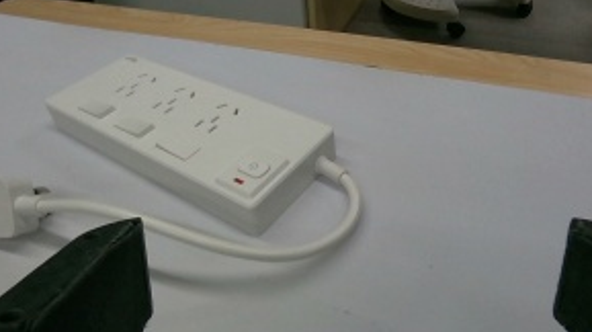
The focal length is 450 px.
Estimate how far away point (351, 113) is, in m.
0.343
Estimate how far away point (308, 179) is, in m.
0.284
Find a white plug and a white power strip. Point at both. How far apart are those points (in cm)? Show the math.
White plug: pixel (3, 222), depth ≈ 25.6 cm
White power strip: pixel (216, 144), depth ≈ 28.6 cm
Offset in the image plane ≈ 12.8 cm
Depth offset = 28.6 − 25.6 = 3.0 cm
Total distance = √(offset in the image plane² + depth offset²) = √(12.8² + 3.0²) = 13.1 cm
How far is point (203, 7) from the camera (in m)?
1.635
